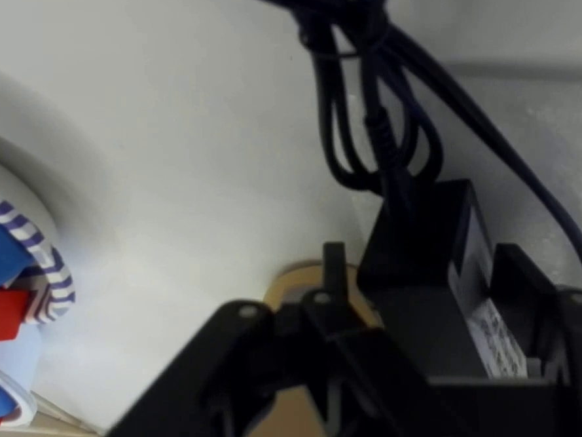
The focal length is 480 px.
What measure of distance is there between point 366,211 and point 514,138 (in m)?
0.067

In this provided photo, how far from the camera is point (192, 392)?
0.301 ft

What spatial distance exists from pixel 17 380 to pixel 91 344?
2.42 inches

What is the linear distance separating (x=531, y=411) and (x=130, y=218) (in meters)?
0.210

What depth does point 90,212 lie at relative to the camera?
25.4 cm

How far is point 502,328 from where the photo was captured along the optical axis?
6.69 inches

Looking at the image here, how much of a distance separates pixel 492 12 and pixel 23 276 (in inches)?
11.46

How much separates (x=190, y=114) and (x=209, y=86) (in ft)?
0.054

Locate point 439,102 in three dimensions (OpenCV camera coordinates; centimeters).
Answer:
(5.0, -3.9, 15.7)

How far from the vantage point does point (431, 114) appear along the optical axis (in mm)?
161

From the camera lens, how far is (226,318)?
115mm

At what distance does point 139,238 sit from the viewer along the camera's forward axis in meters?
0.261

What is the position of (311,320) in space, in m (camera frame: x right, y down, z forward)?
(0.005, 0.024, 0.115)

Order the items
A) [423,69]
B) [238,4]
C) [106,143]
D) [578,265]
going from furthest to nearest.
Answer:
[106,143], [578,265], [238,4], [423,69]

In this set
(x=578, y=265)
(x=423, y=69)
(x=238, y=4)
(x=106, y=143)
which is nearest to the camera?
(x=423, y=69)

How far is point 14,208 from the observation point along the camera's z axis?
21.7 cm

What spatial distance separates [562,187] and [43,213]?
231 mm

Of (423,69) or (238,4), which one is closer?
(423,69)

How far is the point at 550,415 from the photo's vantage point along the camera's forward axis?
0.084 metres

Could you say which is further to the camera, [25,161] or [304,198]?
[25,161]

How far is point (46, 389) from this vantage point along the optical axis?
48.7 cm

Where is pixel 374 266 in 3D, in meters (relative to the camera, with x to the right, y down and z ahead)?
(0.026, 0.015, 0.147)
